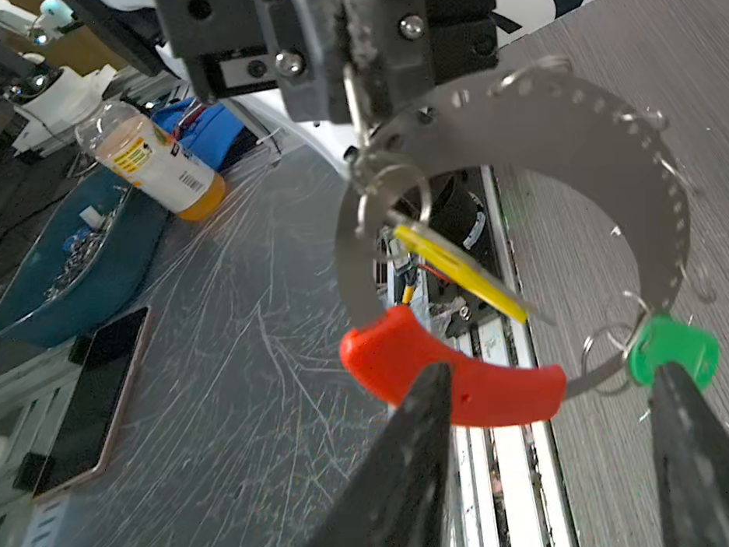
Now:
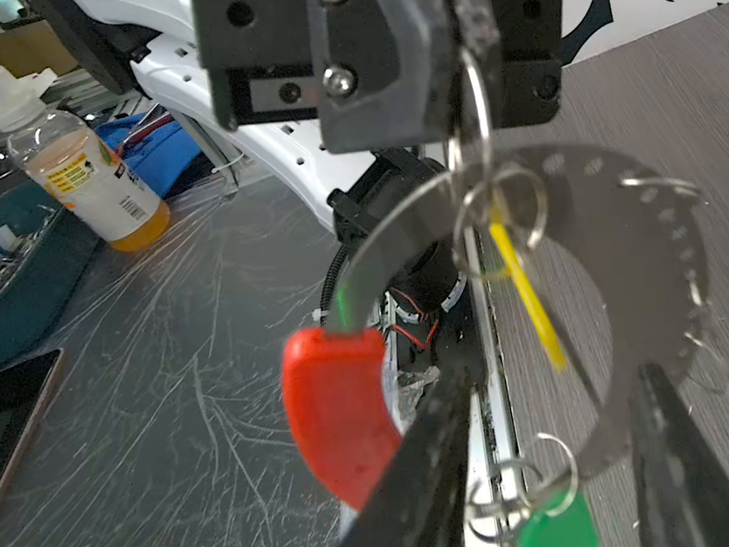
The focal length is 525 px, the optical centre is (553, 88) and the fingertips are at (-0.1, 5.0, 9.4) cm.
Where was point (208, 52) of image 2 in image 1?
[177, 43]
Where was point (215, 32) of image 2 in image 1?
[180, 26]
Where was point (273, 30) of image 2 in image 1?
[230, 20]
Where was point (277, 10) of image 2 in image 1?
[231, 2]
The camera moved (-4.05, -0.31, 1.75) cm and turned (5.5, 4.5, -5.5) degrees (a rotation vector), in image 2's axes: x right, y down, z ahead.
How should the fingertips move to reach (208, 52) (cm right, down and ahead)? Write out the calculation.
In image 1: (177, 43)
Lens distortion: small
Corrected for the turn = (177, 43) rotated by (-5.5, -4.5, 5.5) degrees = (118, 52)
Shift in x = 118 − 208 = -90 px
Pixels from centre = 118 − 553 = -435 px
Depth = (focal length × move right − pixels from centre × move ahead) / shift = (525 × (-4.05) − (-435) × 1.75) / (-90) = (-2126.25 − (-761.25)) / (-90) = -1365 / (-90) = 15.2 cm
Right of the camera = (x − centre x) × depth / focal length = (208 − 553) × 15.2 / 525 = -10.0 cm
Down from the camera = (y − centre y) × depth / focal length = (52 − 88) × 15.2 / 525 = -1.0 cm
Offset = (right, down, depth) − fingertips = (-10.0, -1.0, 15.2) − (-0.1, 5.0, 9.4) = (-9.9, -6.0, 5.8) cm
Would the fingertips close on that exact spot? no
